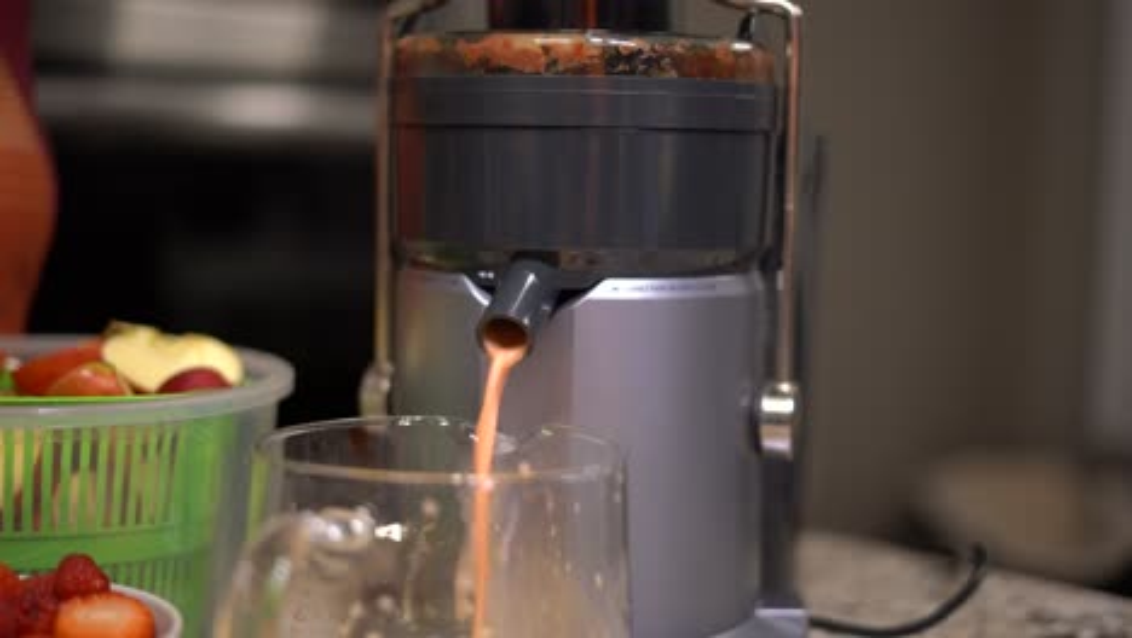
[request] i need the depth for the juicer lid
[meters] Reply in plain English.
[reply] 1.22 meters from the camera.
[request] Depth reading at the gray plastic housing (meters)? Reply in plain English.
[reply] About 1.21 meters.
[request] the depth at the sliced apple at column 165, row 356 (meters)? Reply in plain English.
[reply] 1.27 meters, roughly.
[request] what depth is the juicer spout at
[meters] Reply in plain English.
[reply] Around 1.18 meters.
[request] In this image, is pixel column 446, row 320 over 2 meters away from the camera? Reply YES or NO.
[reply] NO
